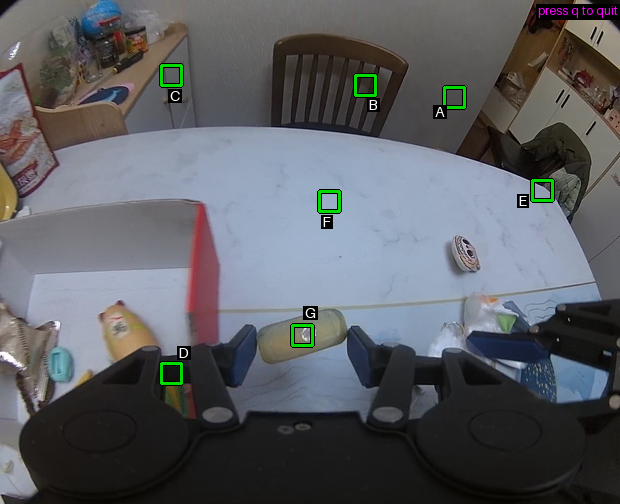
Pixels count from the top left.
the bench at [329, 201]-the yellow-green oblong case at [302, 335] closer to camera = The yellow-green oblong case.
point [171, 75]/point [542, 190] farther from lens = Point [171, 75].
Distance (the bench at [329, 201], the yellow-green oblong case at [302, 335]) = 27 centimeters.
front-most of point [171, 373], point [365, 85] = Point [171, 373].
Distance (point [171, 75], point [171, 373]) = 86 centimeters.
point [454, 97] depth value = 101 centimeters.
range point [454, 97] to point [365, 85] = 47 centimeters.
